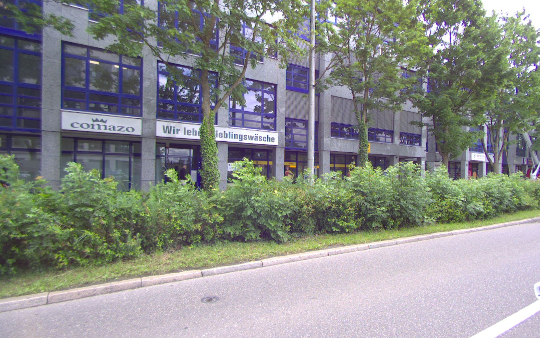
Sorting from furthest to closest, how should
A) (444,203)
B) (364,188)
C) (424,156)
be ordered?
(424,156), (444,203), (364,188)

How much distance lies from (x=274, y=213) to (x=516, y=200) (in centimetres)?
1225

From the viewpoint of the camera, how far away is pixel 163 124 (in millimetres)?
13932

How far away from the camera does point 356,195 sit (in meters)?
7.42

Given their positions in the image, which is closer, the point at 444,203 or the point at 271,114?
the point at 444,203

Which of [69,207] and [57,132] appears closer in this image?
[69,207]

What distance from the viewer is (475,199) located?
9.52 m

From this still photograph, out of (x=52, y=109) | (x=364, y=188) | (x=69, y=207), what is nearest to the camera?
(x=69, y=207)

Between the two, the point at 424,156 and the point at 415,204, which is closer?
the point at 415,204

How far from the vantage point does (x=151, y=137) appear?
13846 millimetres

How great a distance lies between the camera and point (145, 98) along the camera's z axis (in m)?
13.7

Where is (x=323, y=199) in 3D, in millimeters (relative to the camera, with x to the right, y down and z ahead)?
(1280, 692, 6746)

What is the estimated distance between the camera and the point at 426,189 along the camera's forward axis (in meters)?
9.27

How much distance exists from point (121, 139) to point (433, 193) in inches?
597

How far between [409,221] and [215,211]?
6.07 m

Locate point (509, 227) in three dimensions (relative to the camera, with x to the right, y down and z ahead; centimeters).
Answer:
(745, 175, 867)

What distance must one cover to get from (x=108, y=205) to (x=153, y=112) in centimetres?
1034

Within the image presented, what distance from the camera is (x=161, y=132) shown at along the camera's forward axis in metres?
13.9

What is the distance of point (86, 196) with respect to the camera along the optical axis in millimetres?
4407

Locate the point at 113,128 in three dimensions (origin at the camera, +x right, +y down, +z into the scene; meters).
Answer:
(-7.02, -1.74, 12.87)

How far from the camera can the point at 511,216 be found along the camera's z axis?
33.7 ft

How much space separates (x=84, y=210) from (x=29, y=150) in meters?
13.1

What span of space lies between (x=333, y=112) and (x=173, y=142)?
35.5ft
